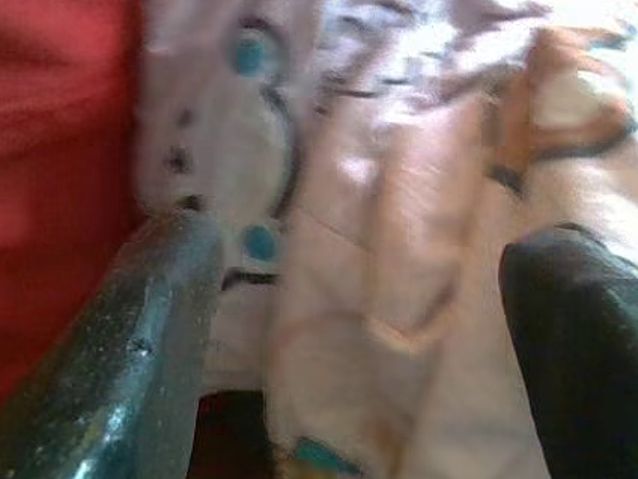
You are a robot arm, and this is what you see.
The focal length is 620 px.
Give the range difference of the surface at (203, 115) relative to the surface at (399, 335). Tell me briefly. Answer: I'd say 0.077 m.
Camera distance of the surface at (295, 193)? Tell me briefly. Answer: 0.404 m or so.
What depth would a depth sensor at the camera report for the surface at (53, 210)? Tell me briefly. Answer: The surface at (53, 210) sits about 0.450 m away.
Report the point-to-point distance between the surface at (399, 335) and the surface at (617, 24). Tell me briefly. Answer: Around 0.248 m, point to point.
need distance the surface at (203, 115) to the surface at (6, 201)
Tell me briefly. Answer: It comes to 0.147 m.
How far off is the surface at (617, 24) from whoever took this picture? Tell me briefly. Answer: Maybe 0.390 m.
Roughly how much farther back than the surface at (42, 39) is the surface at (6, 201)? Tell me briefly. Answer: 0.057 m more distance.
